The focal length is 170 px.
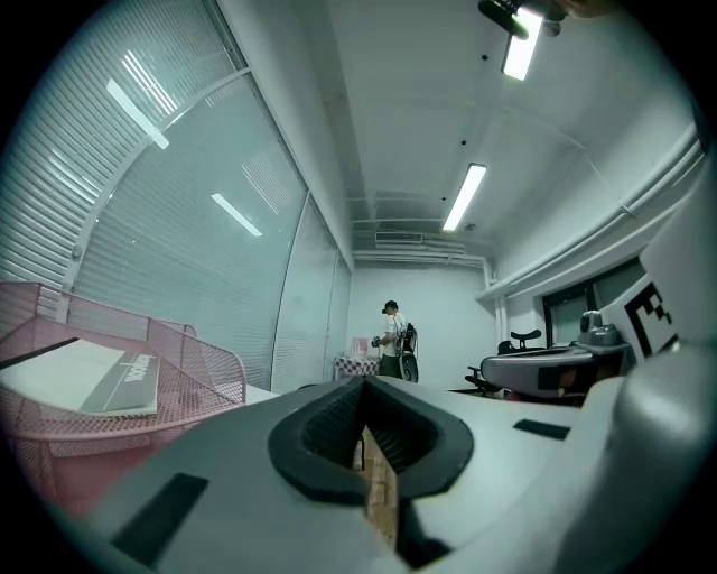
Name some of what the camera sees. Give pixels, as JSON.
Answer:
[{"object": "notebook", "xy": [100, 381]}, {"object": "organizer", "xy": [196, 361]}]

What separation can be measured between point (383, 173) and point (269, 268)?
2.269 meters

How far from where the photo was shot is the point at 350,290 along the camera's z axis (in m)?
3.542

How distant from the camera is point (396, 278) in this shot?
11.984 feet

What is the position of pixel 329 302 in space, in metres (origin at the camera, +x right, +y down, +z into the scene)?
(-0.426, 0.153, 2.277)

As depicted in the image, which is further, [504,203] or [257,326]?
[504,203]

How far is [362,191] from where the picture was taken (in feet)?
8.979

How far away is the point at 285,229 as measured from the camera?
1.183 metres

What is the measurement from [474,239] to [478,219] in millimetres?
547

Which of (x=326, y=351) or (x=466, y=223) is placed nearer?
(x=326, y=351)

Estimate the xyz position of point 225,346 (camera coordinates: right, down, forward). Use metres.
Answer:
(-0.677, 0.280, 0.693)

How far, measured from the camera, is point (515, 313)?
2.643 metres

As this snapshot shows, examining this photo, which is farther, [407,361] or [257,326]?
[407,361]

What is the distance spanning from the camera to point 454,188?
235.1 cm

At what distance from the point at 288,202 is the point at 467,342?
374.6 cm

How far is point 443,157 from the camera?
1.872 meters

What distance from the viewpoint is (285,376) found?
119.7 cm

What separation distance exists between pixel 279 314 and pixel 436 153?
2709 millimetres
